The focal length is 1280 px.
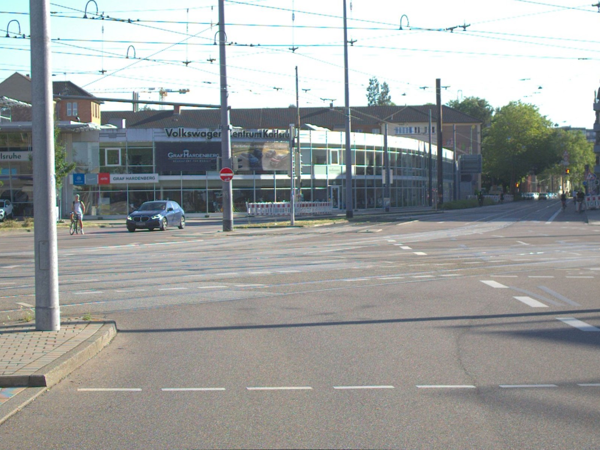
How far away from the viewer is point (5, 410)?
30.2ft

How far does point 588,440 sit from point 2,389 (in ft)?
15.0

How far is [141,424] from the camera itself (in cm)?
890

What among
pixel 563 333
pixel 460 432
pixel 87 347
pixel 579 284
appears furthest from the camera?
pixel 579 284

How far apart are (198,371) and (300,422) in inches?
107

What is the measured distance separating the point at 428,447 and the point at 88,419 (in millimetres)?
2459

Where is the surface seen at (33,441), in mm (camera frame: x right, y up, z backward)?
(-1705, -1379, -8217)

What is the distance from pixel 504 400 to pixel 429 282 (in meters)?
12.1

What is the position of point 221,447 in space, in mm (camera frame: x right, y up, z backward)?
(-490, -1384, -8065)

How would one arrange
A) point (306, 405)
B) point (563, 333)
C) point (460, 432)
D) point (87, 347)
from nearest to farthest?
point (460, 432)
point (306, 405)
point (87, 347)
point (563, 333)

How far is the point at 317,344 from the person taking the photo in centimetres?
1382

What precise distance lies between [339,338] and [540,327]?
2.86 metres

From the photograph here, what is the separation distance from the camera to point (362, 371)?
463 inches

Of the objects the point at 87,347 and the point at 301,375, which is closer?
the point at 301,375

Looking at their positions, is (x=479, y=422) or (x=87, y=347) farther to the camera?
(x=87, y=347)

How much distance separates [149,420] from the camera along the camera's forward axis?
9028mm

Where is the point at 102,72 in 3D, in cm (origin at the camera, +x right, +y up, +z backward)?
(-616, 471, -4005)

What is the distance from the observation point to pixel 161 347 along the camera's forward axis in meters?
13.4

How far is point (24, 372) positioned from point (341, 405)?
8.89ft

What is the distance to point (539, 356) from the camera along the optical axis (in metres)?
13.1

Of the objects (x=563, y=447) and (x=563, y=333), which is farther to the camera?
(x=563, y=333)

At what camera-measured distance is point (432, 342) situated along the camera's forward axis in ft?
46.4

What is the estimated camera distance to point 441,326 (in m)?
15.8
